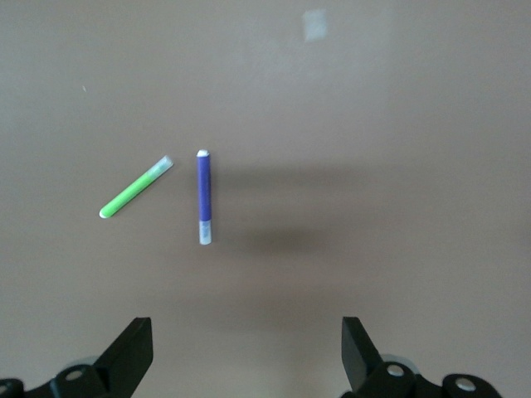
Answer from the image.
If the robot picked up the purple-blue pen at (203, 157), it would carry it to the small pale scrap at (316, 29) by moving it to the right in the frame.
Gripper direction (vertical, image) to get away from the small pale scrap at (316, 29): down.
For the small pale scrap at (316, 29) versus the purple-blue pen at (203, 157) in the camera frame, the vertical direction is up.
